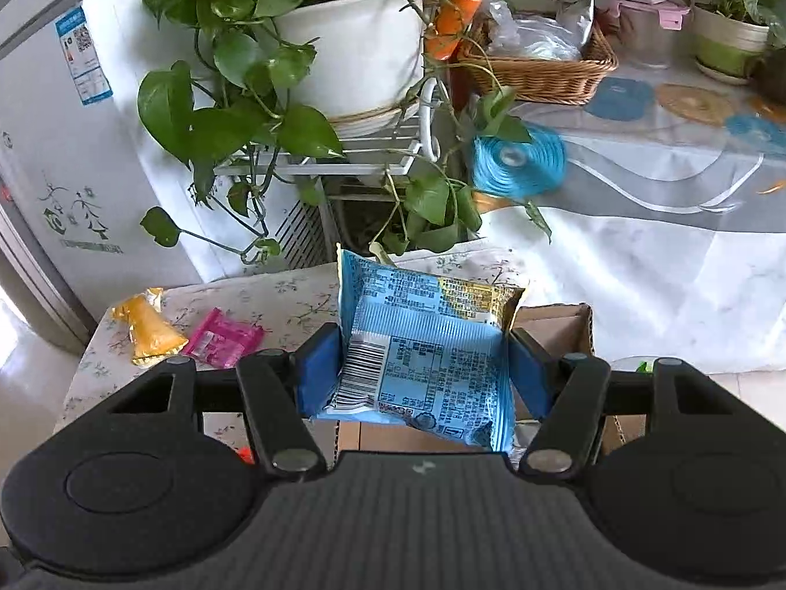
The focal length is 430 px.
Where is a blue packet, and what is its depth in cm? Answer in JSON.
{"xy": [424, 360], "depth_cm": 12.7}
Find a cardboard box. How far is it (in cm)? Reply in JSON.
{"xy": [562, 328], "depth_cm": 32.2}
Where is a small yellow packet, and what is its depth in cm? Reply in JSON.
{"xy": [153, 339], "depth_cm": 40.9}
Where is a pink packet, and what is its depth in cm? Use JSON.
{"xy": [221, 341], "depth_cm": 42.7}
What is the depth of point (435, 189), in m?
0.405
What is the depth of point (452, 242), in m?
0.470
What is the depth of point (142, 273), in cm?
55.0
